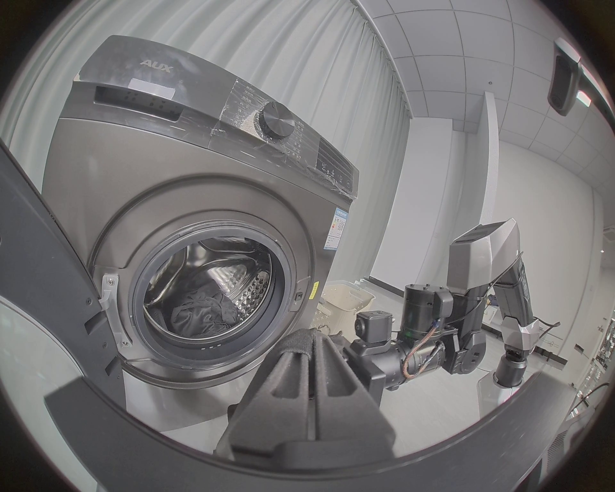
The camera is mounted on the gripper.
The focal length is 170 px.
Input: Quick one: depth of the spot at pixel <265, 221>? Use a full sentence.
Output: The estimated depth of the spot at pixel <265, 221> from the camera is 0.294 m.
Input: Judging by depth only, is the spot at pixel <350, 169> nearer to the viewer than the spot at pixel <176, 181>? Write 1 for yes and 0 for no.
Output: 0
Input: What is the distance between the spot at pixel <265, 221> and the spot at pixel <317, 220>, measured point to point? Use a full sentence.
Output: The distance of the spot at pixel <265, 221> from the spot at pixel <317, 220> is about 0.129 m.
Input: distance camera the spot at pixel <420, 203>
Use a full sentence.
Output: The distance between the lens and the spot at pixel <420, 203> is 2.125 m.
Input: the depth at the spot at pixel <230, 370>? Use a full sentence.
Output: Measured from the camera, the spot at pixel <230, 370> is 0.329 m away.
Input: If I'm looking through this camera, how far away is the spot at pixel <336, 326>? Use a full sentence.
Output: The spot at pixel <336, 326> lies at roughly 0.686 m from the camera.
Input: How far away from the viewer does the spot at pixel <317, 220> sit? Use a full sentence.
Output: From the viewpoint of this photo, the spot at pixel <317, 220> is 0.376 m away.
